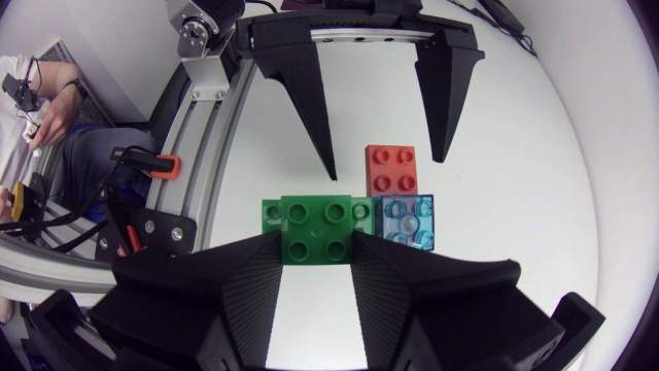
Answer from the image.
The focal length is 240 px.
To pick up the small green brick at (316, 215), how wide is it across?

3.1 cm or so.

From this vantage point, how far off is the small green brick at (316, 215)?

Around 10.3 cm.

